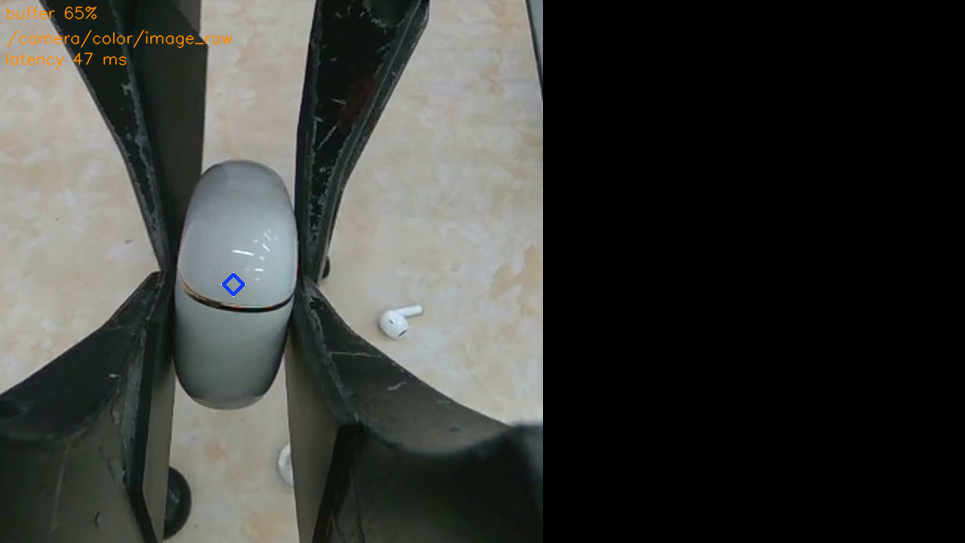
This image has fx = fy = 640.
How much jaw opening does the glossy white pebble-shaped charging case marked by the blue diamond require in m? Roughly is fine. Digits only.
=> 0.02
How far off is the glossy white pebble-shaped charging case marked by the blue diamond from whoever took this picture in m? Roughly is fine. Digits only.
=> 0.11
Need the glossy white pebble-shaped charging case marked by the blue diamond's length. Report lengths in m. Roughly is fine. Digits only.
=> 0.05
